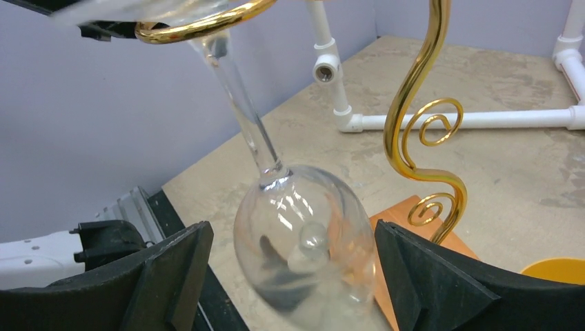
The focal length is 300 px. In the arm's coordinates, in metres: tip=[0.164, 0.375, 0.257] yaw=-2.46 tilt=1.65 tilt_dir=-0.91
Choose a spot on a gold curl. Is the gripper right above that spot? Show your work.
Gold curl: pixel (401, 161)
Going straight down, the gripper lands: below the picture
Error right in the picture ≈ 0.064 m
Error up in the picture ≈ 0.056 m
Picture right, in the arm's axes = (cos(yaw), sin(yaw)) = (cos(-2.46), sin(-2.46)) = (-0.777, -0.630)
Picture up, in the arm's axes = (-sin(yaw), cos(yaw)) = (0.630, -0.777)
Move = error right × picture right + error up × picture up = 0.064 × (-0.777, -0.630) + 0.056 × (0.630, -0.777) = (-0.014, -0.084) m
New position = tip + move = (0.164, 0.375) + (-0.014, -0.084) = (0.150, 0.291) m
Distance to move = √((-0.014)² + (-0.084)²) = 0.085 m
Lined up (within 0.02 m)? 0.085 ≥ 0.02, so no
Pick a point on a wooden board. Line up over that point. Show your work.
Wooden board: pixel (394, 214)
Going straight down, the gripper lands: below the picture
Error right in the picture ≈ 0.066 m
Error up in the picture ≈ 0.159 m
Picture right, in the arm's axes = (cos(yaw), sin(yaw)) = (cos(-2.46), sin(-2.46)) = (-0.777, -0.630)
Picture up, in the arm's axes = (-sin(yaw), cos(yaw)) = (0.630, -0.777)
Move = error right × picture right + error up × picture up = 0.066 × (-0.777, -0.630) + 0.159 × (0.630, -0.777) = (0.049, -0.165) m
New position = tip + move = (0.164, 0.375) + (0.049, -0.165) = (0.213, 0.210) m
Distance to move = √(0.049² + (-0.165)²) = 0.172 m
Already lined up (within 0.02 m)? 0.172 ≥ 0.02, so no
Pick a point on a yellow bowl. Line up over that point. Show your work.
Yellow bowl: pixel (559, 269)
Going straight down, the gripper lands: below the picture
Error right in the picture ≈ 0.137 m
Error up in the picture ≈ -0.002 m
Picture right, in the arm's axes = (cos(yaw), sin(yaw)) = (cos(-2.46), sin(-2.46)) = (-0.777, -0.630)
Picture up, in the arm's axes = (-sin(yaw), cos(yaw)) = (0.630, -0.777)
Move = error right × picture right + error up × picture up = 0.137 × (-0.777, -0.630) + (-0.002) × (0.630, -0.777) = (-0.108, -0.085) m
New position = tip + move = (0.164, 0.375) + (-0.108, -0.085) = (0.056, 0.290) m
Distance to move = √((-0.108)² + (-0.085)²) = 0.137 m
Already lined up (within 0.02 m)? 0.137 ≥ 0.02, so no
